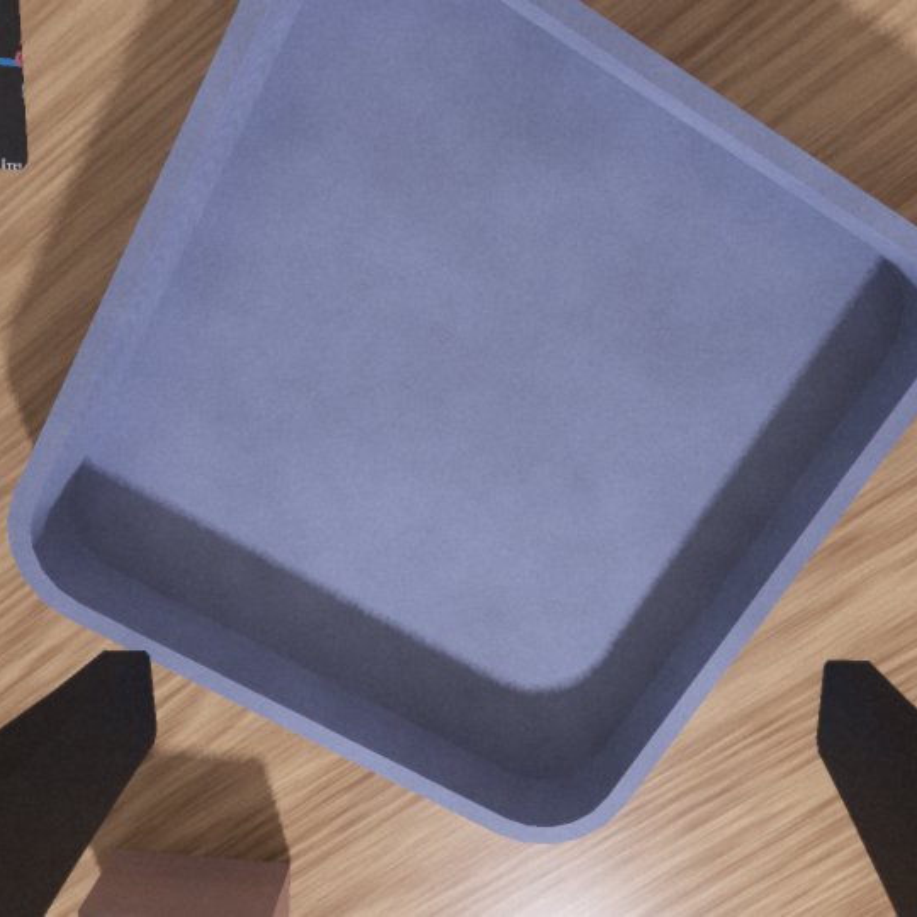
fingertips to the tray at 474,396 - 11.1 centimeters
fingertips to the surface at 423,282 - 12.2 centimeters
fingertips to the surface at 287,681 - 12.7 centimeters
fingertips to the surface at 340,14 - 16.3 centimeters
